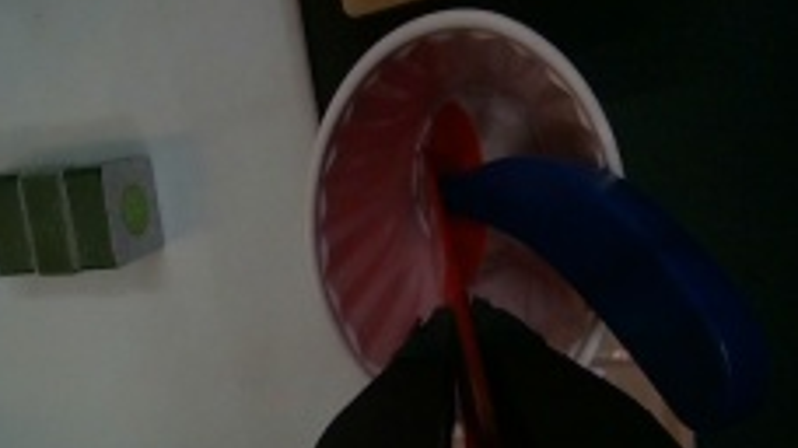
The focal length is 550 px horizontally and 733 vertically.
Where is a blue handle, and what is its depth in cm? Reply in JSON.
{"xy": [684, 323], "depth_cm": 12.8}
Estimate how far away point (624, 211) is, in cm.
14.4
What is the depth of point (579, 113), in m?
0.17
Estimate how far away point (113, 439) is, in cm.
32.9
